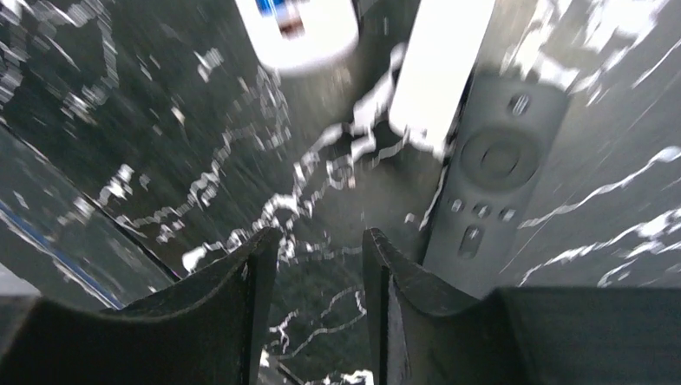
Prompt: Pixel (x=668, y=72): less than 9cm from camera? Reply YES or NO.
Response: NO

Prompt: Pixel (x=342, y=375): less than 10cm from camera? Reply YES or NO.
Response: NO

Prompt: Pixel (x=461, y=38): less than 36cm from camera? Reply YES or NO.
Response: YES

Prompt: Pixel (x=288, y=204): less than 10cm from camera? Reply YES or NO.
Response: NO

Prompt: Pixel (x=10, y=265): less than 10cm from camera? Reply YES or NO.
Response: NO

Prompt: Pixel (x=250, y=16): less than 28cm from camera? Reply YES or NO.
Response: YES

